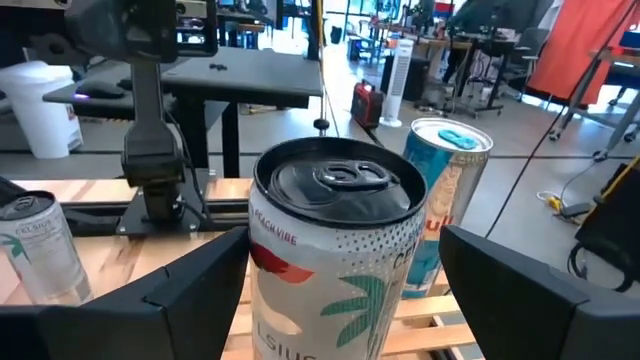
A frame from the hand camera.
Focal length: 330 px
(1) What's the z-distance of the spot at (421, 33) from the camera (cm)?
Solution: 432
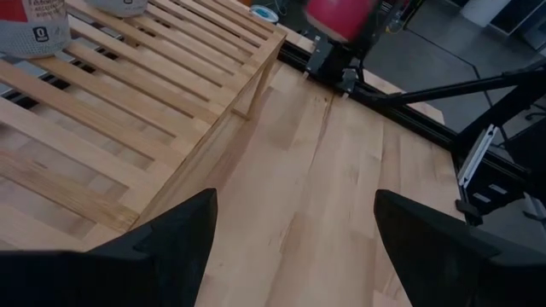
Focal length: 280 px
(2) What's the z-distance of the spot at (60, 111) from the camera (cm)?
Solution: 18
